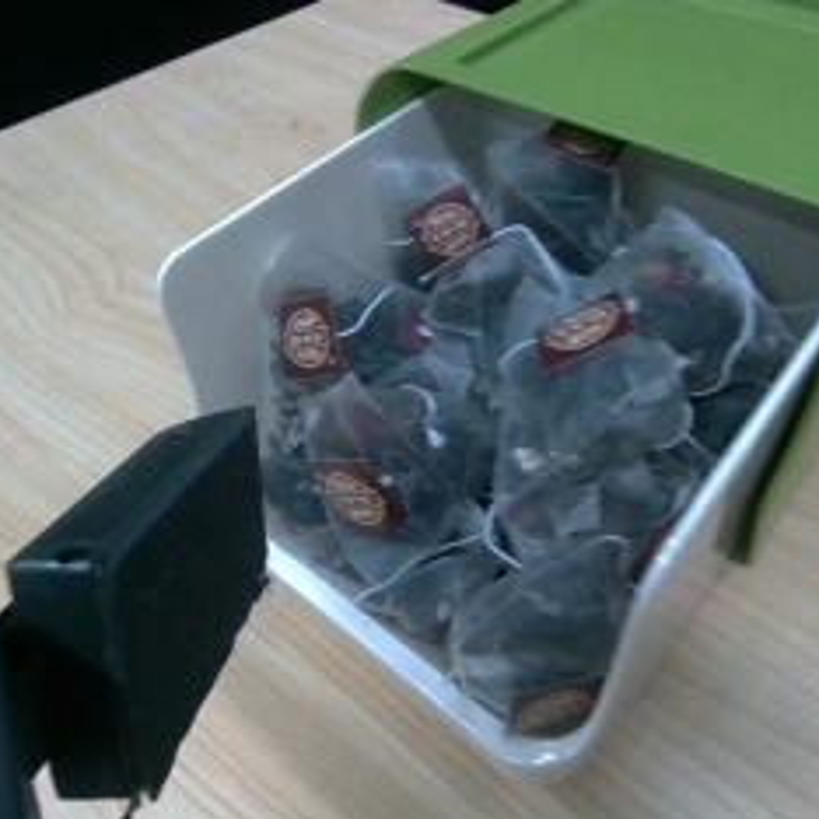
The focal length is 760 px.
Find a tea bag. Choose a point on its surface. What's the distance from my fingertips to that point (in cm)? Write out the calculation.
Where the fingertips would meet: at (538, 463), depth: about 11.2 cm
Tea bag: at (393, 509), depth: about 17.0 cm
Forward = object depth - fingertip depth = 17.0 - 11.2 = 5.8 cm
Right of the fingertips: about -2.8 cm
Down from the fingertips: about 1.3 cm
Distance = sqrt(forward^2 + right^2 + down^2) = sqrt(5.8^2 + (-2.8)^2 + 1.3^2) = 6.6 cm
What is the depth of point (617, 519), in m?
0.154
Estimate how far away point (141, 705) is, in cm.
6.7
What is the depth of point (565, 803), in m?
0.203
